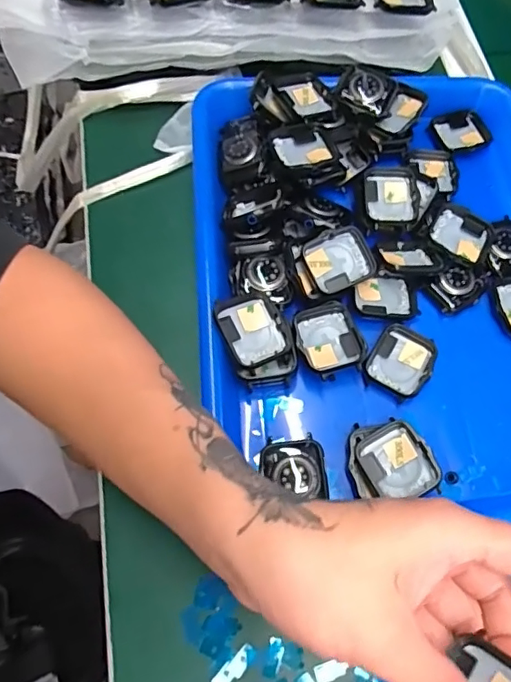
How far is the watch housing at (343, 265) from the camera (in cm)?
34.1
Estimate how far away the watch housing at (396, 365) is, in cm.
33.4
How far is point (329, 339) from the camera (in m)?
0.319
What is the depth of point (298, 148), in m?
0.353
